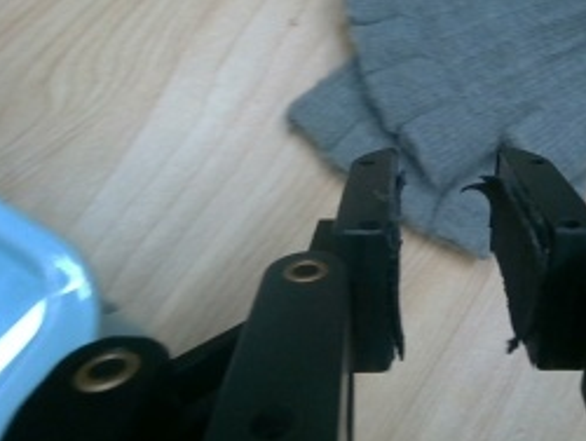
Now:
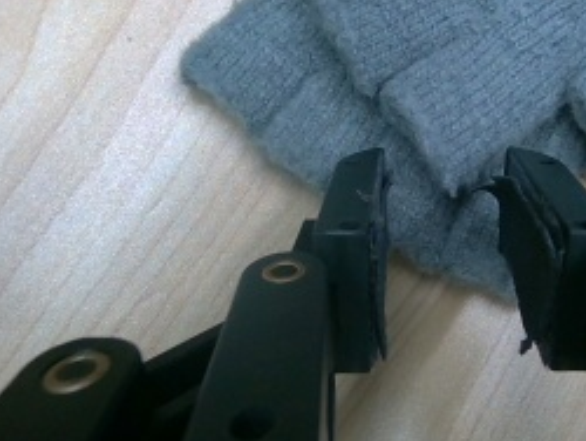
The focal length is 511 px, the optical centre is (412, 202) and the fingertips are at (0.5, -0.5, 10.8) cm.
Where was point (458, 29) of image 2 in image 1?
[442, 100]
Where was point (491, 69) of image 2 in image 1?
[460, 121]
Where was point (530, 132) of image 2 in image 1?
[482, 157]
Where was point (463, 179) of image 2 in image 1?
[443, 180]
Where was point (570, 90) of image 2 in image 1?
[504, 135]
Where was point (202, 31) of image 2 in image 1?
[300, 95]
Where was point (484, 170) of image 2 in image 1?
[455, 177]
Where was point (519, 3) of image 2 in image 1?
[476, 88]
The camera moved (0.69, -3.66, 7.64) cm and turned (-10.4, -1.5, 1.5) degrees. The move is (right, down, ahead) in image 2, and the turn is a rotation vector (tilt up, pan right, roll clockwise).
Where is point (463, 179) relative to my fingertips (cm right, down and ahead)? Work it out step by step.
In image 1: (443, 180)
Lens distortion: small
With the camera's turn undone = (443, 180) rotated by (10.4, 1.5, -1.5) degrees = (456, 84)
Shift in y = 84 − 179 = -95 px
Pixels from centre = 84 − 202 = -118 px
Depth = (focal length × move down − pixels from centre × move ahead) ÷ shift = (511 × (-3.66) − (-118) × 7.64) ÷ (-95) = (-1870.26 − (-901.52)) ÷ (-95) = -968.74 ÷ (-95) = 10.2 cm
Right of the camera = (x − centre x) × depth ÷ focal length = (463 − 412) × 10.2 ÷ 511 = 1.0 cm
Down from the camera = (y − centre y) × depth ÷ focal length = (179 − 202) × 10.2 ÷ 511 = -0.5 cm
Offset = (right, down, depth) − fingertips = (1.0, -0.5, 10.2) − (0.5, -0.5, 10.8) = (0.5, 0.0, -0.6) cm
Would closing now pinch that exact spot? yes
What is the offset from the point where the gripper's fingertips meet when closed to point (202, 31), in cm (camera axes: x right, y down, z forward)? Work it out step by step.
In image 1: (300, 95)
Lens distortion: small
With the camera's turn undone = (300, 95) rotated by (10.4, 1.5, -1.5) degrees = (304, -3)
Shift in x = 304 − 202 = 102 px
Pixels from centre = 304 − 412 = -108 px
Depth = (focal length × move right − pixels from centre × move ahead) ÷ shift = (511 × 0.69 − (-108) × 7.64) ÷ 102 = (352.59 − (-825.12)) ÷ 102 = 1177.71 ÷ 102 = 11.5 cm
Right of the camera = (x − centre x) × depth ÷ focal length = (202 − 412) × 11.5 ÷ 511 = -4.7 cm
Down from the camera = (y − centre y) × depth ÷ focal length = (31 − 202) × 11.5 ÷ 511 = -3.8 cm
Offset = (right, down, depth) − fingertips = (-4.7, -3.8, 11.5) − (0.5, -0.5, 10.8) = (-5.2, -3.3, 0.7) cm
Would closing now pinch that exact spot? no
